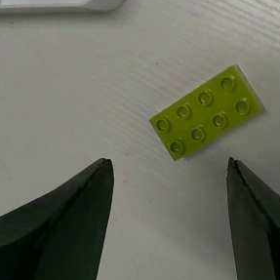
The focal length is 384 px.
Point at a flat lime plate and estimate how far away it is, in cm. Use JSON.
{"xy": [207, 113], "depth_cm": 22.9}
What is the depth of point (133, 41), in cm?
25.6
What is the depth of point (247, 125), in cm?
24.4
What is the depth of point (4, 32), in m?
0.28
